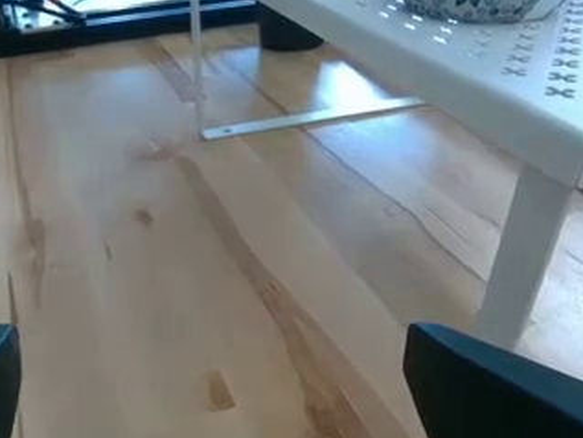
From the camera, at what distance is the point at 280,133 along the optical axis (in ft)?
1.489

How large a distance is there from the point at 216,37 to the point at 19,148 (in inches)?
11.45

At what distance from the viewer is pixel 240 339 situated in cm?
27.1

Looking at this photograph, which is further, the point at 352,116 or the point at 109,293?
the point at 352,116

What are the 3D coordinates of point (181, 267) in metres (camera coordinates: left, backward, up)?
(0.058, -0.313, -0.026)

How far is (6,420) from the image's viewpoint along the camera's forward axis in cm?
8.9

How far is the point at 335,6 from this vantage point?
0.751ft

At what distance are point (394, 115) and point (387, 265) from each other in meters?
0.194

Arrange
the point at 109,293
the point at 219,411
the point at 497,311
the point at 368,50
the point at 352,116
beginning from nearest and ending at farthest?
the point at 497,311 → the point at 368,50 → the point at 219,411 → the point at 109,293 → the point at 352,116

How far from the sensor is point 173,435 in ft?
0.734

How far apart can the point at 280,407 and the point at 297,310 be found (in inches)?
2.38

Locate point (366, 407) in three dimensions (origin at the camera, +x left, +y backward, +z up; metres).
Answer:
(-0.029, -0.245, -0.075)

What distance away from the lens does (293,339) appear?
0.899ft

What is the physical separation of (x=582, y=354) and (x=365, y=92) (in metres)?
0.297

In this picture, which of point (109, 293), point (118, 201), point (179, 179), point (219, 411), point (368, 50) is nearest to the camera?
point (368, 50)

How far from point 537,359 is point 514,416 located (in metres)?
0.206

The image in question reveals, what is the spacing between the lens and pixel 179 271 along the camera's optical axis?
310 mm

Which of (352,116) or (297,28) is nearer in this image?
(352,116)

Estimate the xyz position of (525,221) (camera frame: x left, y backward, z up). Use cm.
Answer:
(-5.7, -16.4, -0.1)

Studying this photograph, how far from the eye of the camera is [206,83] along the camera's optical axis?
535 mm

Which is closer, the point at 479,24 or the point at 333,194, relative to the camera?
the point at 479,24

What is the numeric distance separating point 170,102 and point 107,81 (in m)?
0.078

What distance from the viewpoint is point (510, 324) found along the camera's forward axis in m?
0.174
